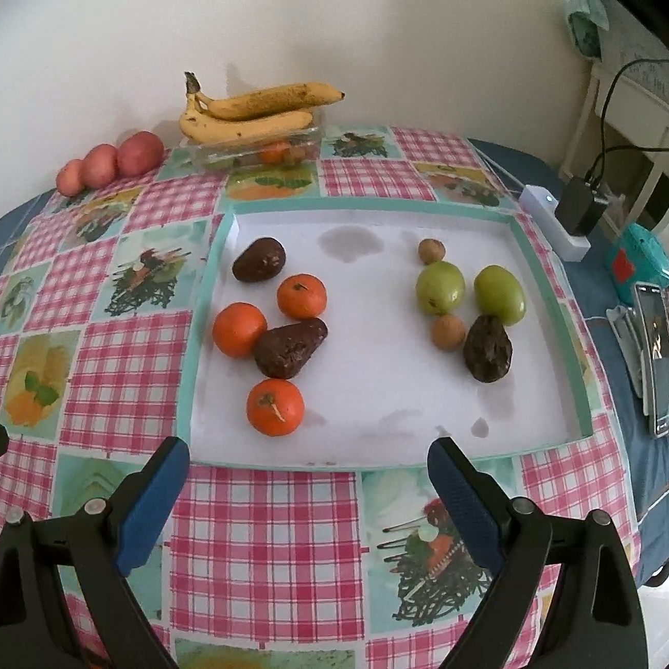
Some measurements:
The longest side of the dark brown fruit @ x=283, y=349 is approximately 4.8cm.
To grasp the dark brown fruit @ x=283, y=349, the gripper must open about 3.2cm.
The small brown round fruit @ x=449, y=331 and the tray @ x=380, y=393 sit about 6.7cm from each other.
